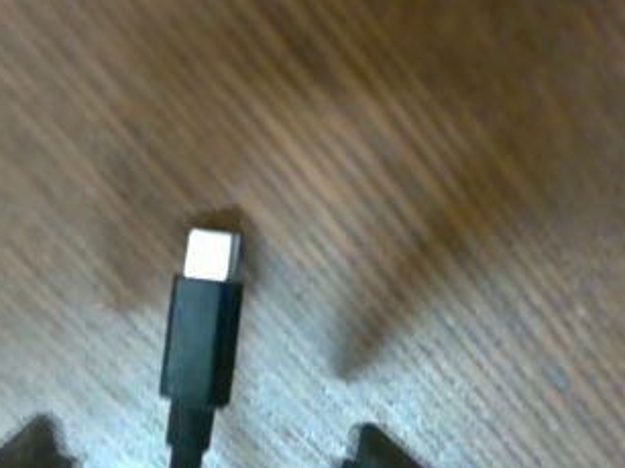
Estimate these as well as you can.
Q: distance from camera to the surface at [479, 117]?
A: Looks like 9.2 cm.
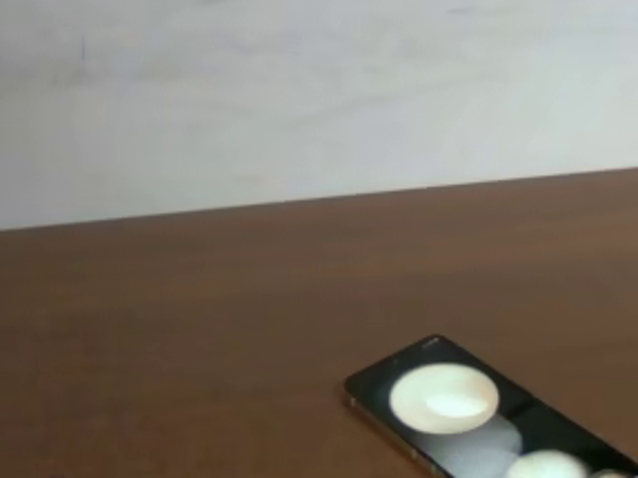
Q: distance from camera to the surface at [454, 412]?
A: Looks like 35.2 cm.
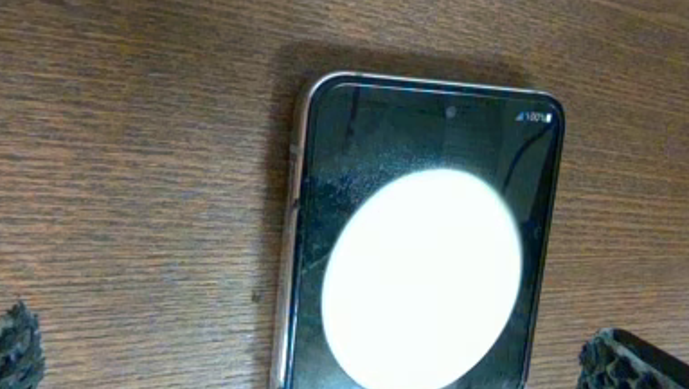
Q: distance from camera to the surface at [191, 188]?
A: Looks like 11.9 cm.
